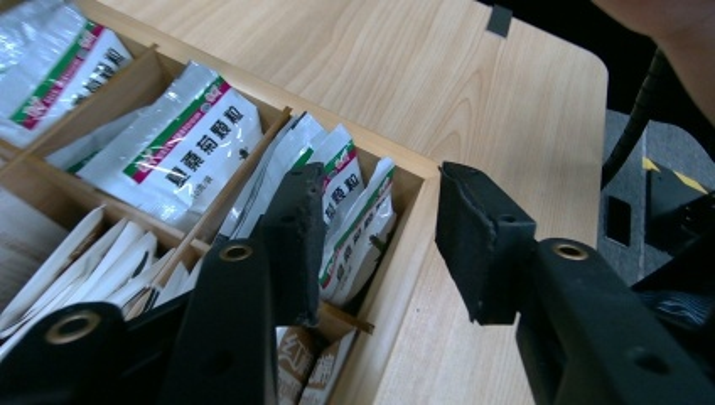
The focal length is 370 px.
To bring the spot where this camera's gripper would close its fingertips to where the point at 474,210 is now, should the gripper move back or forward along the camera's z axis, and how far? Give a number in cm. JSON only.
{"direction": "back", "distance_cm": 2.7}

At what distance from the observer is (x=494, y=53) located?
0.333m

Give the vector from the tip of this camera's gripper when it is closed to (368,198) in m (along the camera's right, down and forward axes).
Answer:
(-0.006, -0.004, 0.034)

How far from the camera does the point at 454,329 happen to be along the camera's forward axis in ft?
0.676

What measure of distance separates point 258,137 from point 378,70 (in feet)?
0.526

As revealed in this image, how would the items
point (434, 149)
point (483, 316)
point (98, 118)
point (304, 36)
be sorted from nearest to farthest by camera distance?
point (483, 316) → point (98, 118) → point (434, 149) → point (304, 36)

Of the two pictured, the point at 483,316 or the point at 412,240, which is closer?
the point at 483,316

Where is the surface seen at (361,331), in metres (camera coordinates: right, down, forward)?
(0.001, 0.044, 0.125)

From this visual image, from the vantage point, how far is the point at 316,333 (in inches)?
5.62

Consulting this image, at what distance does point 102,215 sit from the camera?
139 mm

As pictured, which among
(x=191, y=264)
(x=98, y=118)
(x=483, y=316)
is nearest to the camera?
(x=483, y=316)

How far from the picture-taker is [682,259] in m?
0.394

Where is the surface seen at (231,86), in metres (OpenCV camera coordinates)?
(-0.056, -0.052, 0.163)

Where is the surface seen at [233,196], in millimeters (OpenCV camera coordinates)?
(-51, -3, 149)

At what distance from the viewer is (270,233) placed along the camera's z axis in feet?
0.261

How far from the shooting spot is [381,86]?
0.937 feet

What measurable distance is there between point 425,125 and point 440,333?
0.149 metres

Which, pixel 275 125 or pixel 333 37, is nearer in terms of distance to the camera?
pixel 275 125

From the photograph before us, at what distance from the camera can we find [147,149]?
0.142 meters

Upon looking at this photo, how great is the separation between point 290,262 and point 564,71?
356 mm

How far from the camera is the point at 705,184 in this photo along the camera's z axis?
4.107 feet

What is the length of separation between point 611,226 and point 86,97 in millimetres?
1284

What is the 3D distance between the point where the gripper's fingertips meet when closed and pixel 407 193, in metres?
0.058

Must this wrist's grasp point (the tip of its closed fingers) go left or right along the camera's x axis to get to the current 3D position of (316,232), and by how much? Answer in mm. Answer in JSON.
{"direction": "left", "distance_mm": 20}

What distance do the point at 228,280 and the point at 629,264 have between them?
1265 mm

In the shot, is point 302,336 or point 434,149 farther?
point 434,149

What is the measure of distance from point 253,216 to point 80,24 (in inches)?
4.83
